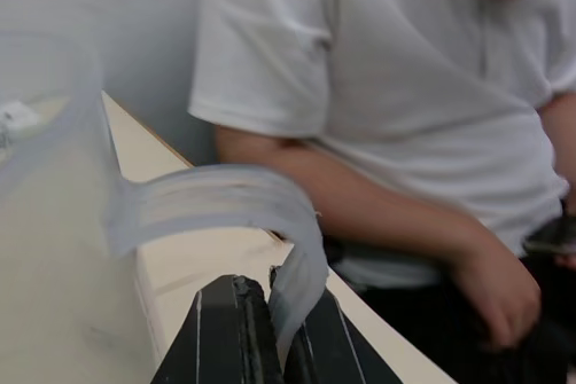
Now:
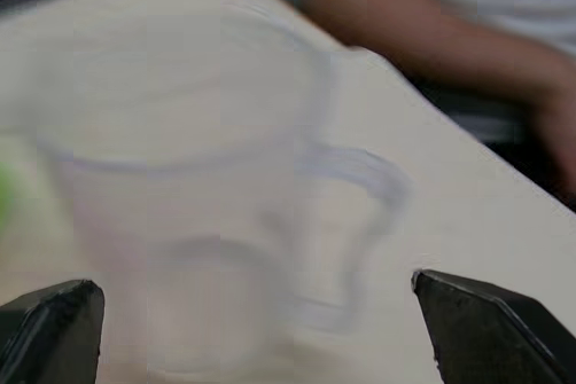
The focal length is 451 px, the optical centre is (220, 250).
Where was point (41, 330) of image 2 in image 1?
on the gripper
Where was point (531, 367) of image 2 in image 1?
on the gripper
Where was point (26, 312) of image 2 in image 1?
on the gripper
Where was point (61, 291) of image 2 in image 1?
on the gripper
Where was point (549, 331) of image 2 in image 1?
on the gripper
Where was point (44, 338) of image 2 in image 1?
on the gripper
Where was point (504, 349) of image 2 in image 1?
on the gripper
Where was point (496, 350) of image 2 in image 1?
on the gripper
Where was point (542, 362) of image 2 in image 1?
on the gripper
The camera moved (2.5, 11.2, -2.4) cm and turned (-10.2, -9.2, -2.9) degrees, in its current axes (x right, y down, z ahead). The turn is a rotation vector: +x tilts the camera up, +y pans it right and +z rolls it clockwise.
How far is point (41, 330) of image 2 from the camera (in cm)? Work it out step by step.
Same point in image 1: it moves with the camera, so can't triangulate
Depth by eye ≈ 6.8 cm
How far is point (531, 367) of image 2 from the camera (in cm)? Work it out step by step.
Same point in image 1: it moves with the camera, so can't triangulate
Depth by eye ≈ 6.3 cm
